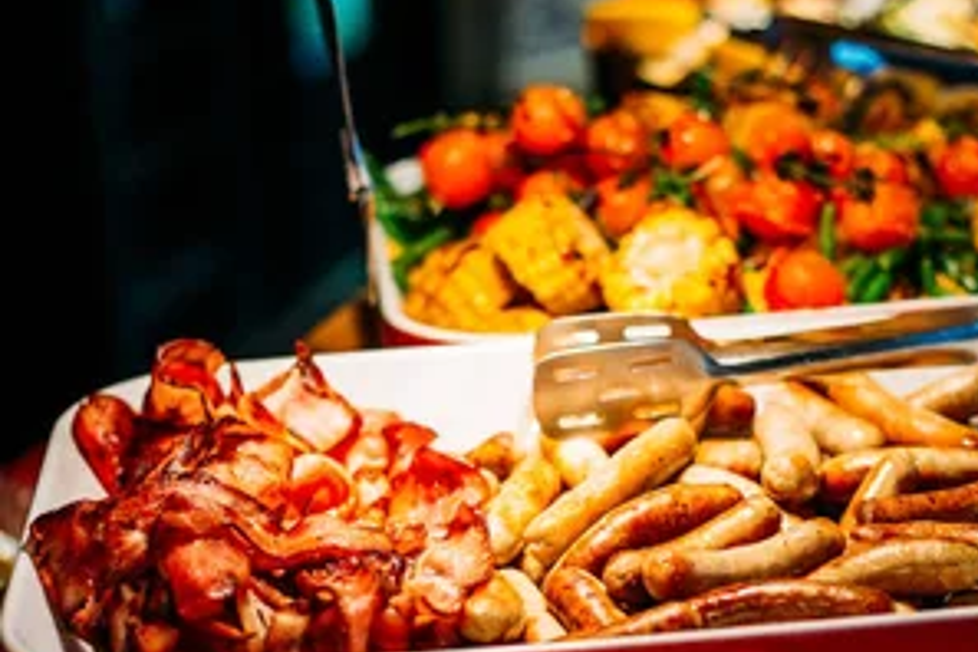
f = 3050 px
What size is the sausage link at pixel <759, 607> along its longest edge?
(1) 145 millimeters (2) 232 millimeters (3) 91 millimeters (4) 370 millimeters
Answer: 3
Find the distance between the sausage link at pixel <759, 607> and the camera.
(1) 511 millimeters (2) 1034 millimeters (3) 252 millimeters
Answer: 2
